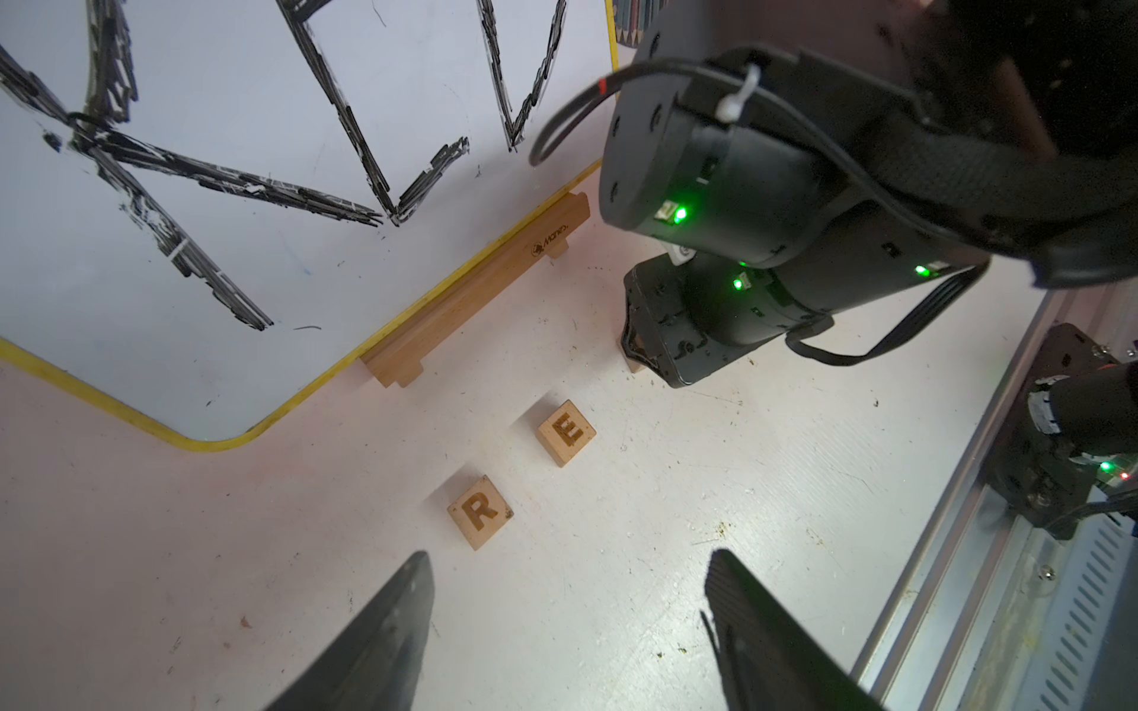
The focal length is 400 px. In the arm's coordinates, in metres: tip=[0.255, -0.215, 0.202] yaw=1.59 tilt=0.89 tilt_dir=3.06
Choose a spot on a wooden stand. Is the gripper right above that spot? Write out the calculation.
Wooden stand: pixel (397, 354)
Going straight down, the gripper lands at: (532, 550)
Gap right in the picture ≈ -0.092 m
Gap up in the picture ≈ 0.107 m
Picture right, in the arm's axes = (cos(yaw), sin(yaw)) = (cos(1.59), sin(1.59)) = (-0.019, 1.000)
Picture up, in the arm's axes = (-sin(yaw), cos(yaw)) = (-1.000, -0.019)
Move = gap right × picture right + gap up × picture up = -0.092 × (-0.019, 1.000) + 0.107 × (-1.000, -0.019) = (-0.105, -0.094) m
New position = tip + move = (0.255, -0.215) + (-0.105, -0.094) = (0.150, -0.309) m
Length of the move = √((-0.105)² + (-0.094)²) = 0.141 m
Lined up (within 0.02 m)? 0.141 ≥ 0.02, so no
